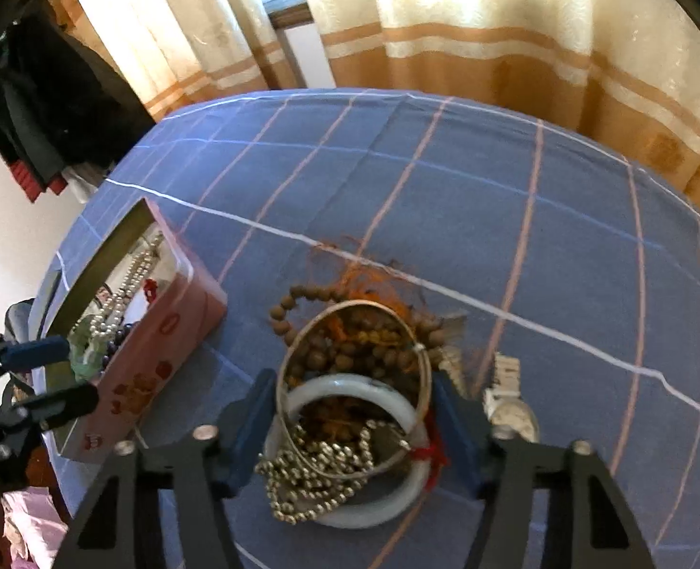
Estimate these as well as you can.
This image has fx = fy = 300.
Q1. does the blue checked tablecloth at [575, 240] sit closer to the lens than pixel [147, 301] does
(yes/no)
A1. Yes.

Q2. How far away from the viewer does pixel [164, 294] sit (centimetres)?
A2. 14.0 centimetres.

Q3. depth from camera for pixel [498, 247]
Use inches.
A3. 6.0 inches.

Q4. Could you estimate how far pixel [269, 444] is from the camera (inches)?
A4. 4.3 inches.

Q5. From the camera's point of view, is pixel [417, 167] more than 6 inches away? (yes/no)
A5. Yes.

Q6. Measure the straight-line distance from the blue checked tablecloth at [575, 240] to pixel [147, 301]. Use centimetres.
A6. 30.2 centimetres.

